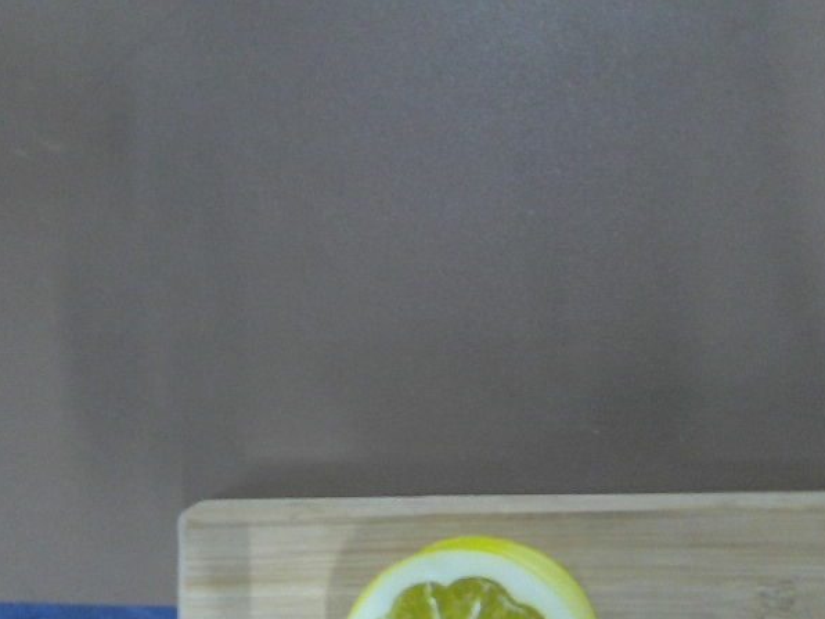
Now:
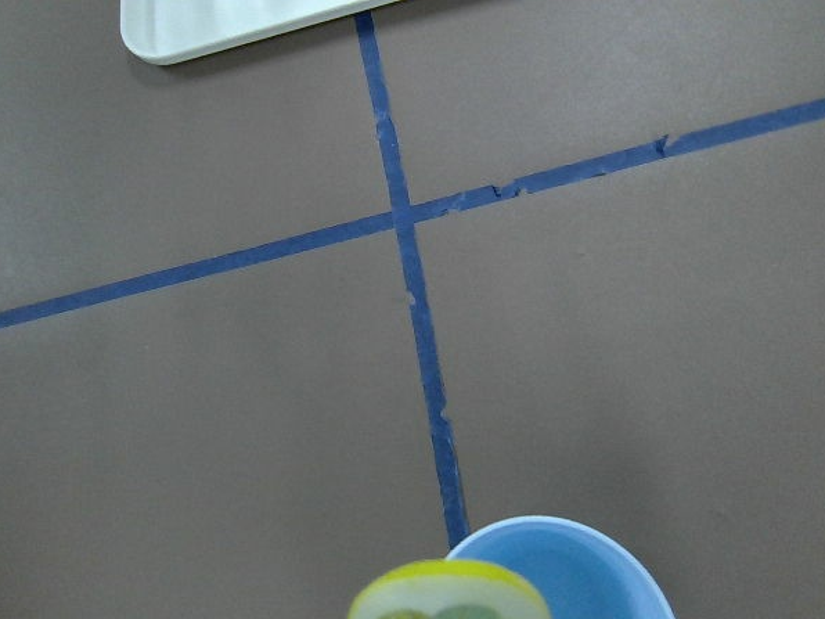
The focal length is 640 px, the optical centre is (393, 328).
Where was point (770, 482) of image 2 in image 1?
out of view
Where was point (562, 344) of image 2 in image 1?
out of view
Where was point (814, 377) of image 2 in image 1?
out of view
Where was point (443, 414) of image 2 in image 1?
out of view
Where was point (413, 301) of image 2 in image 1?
out of view
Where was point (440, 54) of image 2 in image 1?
out of view
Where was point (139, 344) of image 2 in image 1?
out of view
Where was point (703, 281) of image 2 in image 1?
out of view
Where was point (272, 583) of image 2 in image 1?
out of view
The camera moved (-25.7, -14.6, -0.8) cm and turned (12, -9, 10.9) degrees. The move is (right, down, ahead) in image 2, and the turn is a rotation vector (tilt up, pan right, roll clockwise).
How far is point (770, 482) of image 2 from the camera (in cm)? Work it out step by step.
In image 1: out of view, so can't triangulate
Depth: about 25.9 cm
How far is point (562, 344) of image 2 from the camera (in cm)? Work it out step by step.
In image 1: out of view, so can't triangulate
Depth: about 29.2 cm
